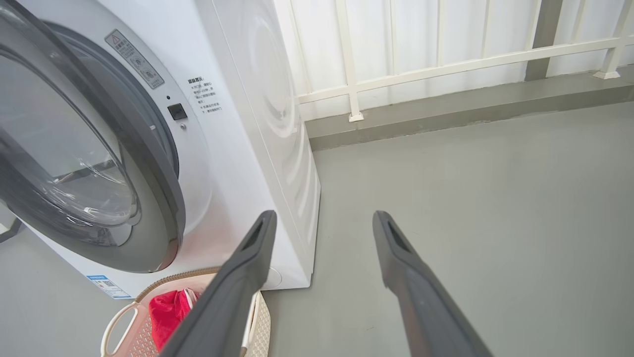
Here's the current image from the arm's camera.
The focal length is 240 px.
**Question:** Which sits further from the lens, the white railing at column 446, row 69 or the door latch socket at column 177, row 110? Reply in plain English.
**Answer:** That would be the white railing.

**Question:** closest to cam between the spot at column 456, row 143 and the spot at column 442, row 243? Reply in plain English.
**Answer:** The spot at column 442, row 243 is nearer.

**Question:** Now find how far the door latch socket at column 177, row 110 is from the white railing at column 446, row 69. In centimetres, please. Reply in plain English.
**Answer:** approx 117.5 centimetres

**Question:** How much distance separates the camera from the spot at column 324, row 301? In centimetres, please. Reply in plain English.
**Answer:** The camera is 57.2 centimetres from the spot at column 324, row 301.

